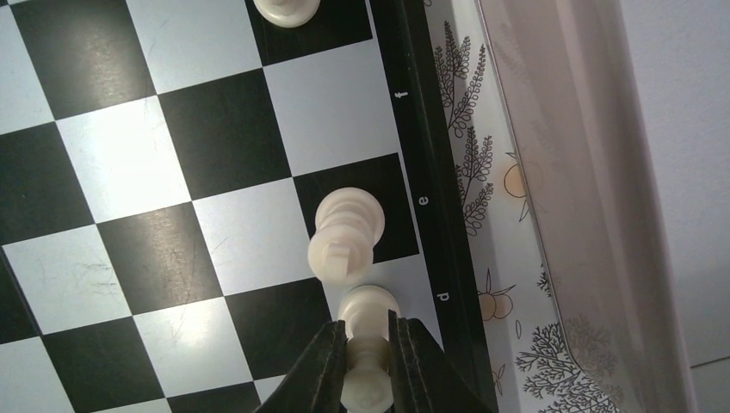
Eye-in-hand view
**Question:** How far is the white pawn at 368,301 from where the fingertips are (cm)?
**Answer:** 1.8

